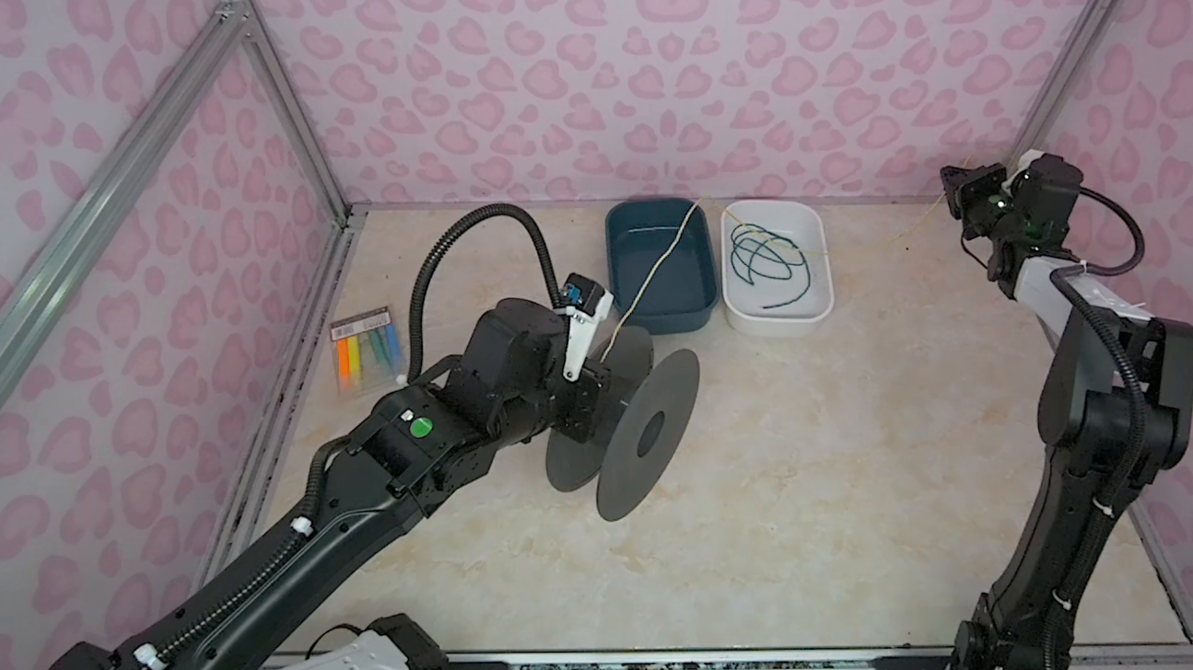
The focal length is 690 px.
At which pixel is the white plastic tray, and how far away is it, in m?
(777, 272), 1.120 m
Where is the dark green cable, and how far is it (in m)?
(804, 257), 1.150 m
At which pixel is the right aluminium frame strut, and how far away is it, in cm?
(1053, 102), 107.8 cm
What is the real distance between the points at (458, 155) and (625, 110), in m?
0.300
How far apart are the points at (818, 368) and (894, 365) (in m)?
0.114
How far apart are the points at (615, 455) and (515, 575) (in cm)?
30.7
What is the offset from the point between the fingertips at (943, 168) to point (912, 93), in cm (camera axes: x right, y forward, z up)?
-0.6, 9.9, 13.4
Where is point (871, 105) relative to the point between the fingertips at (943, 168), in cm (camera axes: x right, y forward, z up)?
-6.5, 11.4, 11.9
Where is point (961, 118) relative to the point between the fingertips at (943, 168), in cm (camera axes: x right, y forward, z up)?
8.8, 13.2, 10.2
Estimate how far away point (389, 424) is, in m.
0.495
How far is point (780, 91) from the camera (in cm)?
109.8
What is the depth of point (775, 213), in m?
1.135
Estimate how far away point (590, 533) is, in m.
0.870
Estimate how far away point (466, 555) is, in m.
0.853
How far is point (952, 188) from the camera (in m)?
0.915
